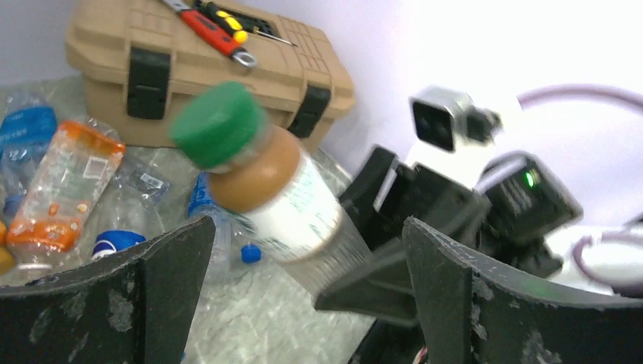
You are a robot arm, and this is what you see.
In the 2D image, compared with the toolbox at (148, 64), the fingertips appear lower.
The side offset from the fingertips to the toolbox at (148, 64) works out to 226 mm to the left.
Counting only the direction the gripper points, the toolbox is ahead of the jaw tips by 311 mm.
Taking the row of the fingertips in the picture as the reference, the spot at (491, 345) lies below it.
